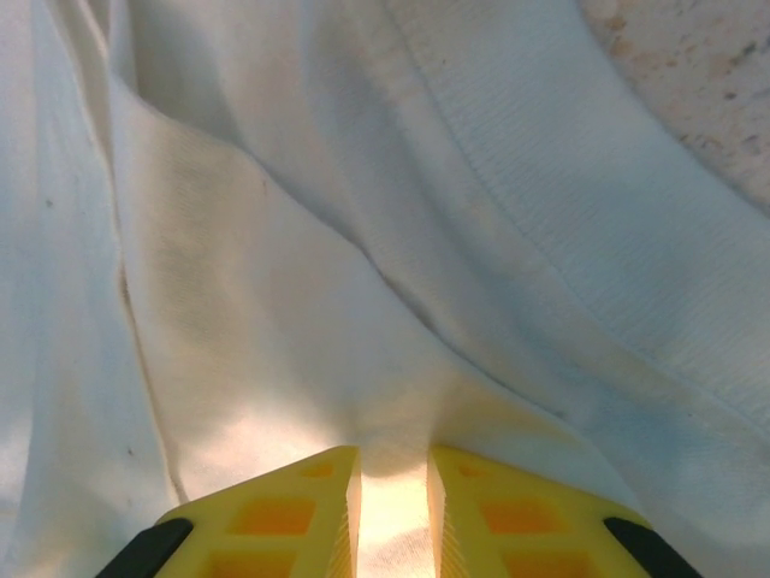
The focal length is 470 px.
Relative to the jaws and in their own frame, the white cloth at (x=391, y=228) is 0 centimeters left, 5 centimeters up and 1 centimeter forward.
